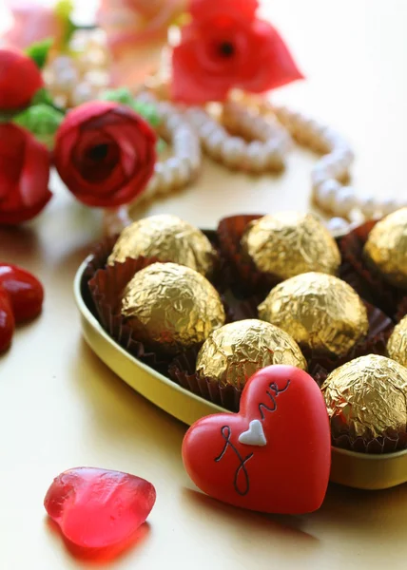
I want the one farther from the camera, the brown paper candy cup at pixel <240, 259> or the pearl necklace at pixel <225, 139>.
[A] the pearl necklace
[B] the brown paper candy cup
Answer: A
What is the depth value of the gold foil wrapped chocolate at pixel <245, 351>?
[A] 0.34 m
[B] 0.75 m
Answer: A
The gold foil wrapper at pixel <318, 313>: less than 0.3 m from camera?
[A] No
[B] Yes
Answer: A
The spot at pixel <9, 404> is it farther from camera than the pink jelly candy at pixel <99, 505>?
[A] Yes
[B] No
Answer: A
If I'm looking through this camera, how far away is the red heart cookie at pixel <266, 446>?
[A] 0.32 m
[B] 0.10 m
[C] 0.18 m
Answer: A
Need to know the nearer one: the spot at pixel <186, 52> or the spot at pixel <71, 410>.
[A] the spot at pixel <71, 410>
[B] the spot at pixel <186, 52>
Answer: A
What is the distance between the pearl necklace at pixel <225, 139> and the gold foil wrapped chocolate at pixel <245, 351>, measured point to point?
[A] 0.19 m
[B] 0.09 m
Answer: A
